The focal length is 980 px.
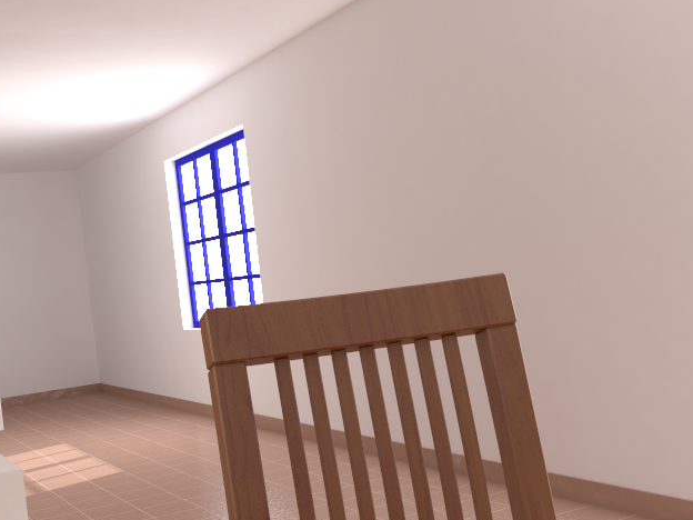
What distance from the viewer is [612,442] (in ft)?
13.0

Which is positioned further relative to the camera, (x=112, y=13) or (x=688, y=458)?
(x=112, y=13)

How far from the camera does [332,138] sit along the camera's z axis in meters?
5.70

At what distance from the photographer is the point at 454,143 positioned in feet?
15.4

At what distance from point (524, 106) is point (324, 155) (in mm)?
1815

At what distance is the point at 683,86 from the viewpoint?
11.4ft

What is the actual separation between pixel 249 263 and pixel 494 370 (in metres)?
6.23

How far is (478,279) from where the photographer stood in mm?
1059

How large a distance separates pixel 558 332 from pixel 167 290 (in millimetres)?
5028

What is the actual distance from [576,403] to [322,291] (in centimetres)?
222

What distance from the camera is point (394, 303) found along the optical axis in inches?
40.5

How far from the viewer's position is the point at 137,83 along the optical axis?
6.76 m

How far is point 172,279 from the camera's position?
27.6 ft

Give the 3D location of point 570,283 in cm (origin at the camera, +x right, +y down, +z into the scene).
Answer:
(92, 10, 408)

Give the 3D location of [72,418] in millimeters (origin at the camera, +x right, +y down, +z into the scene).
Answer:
(-2473, 1430, 8781)

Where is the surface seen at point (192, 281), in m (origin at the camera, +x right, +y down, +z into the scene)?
(-1.30, 0.18, 8.25)

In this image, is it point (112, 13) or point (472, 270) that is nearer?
point (472, 270)

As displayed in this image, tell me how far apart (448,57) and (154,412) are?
5.00 m

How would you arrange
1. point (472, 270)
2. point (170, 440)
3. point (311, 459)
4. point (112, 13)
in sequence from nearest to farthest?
point (472, 270) → point (112, 13) → point (311, 459) → point (170, 440)

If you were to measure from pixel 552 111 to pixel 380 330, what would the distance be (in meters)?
3.23

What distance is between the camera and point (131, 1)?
483 cm

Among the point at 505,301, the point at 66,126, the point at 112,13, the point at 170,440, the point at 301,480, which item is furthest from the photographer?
the point at 66,126

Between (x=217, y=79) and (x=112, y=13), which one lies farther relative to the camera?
(x=217, y=79)
